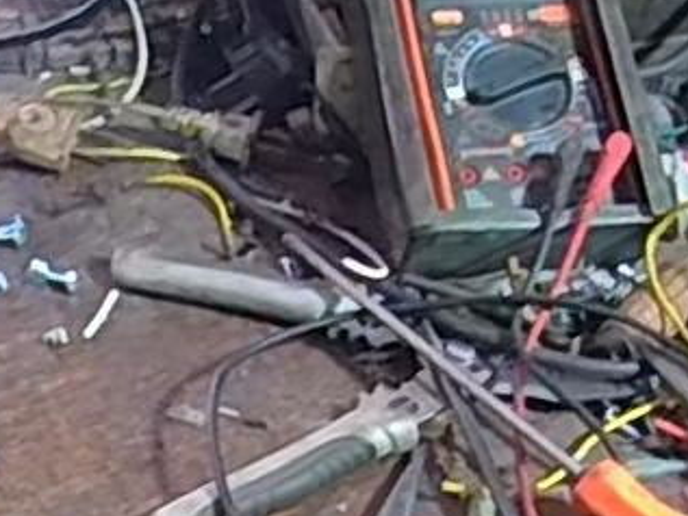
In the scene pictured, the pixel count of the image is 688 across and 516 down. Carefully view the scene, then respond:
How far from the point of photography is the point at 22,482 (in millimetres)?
434

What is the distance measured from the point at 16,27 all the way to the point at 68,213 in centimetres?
13.6

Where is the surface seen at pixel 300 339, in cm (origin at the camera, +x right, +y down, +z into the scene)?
(-1.7, 3.1, 50.6)

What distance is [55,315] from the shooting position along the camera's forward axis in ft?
1.67

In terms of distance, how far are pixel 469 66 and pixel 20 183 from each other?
0.655 ft

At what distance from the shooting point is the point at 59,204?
56.8 cm

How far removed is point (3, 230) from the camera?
546 mm

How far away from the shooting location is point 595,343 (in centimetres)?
50.3

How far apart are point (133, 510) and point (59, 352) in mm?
85

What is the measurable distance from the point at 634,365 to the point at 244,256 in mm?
165

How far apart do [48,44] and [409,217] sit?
0.812ft

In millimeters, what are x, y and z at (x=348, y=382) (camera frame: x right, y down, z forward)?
(1, 46, 490)

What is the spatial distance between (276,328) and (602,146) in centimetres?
15.2

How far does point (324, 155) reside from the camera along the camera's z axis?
2.025 feet

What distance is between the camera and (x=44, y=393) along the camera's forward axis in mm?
472

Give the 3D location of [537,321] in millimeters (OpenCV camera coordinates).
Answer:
(71, 24, 498)

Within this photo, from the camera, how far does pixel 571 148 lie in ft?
1.75

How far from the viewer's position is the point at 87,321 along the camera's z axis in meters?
0.51
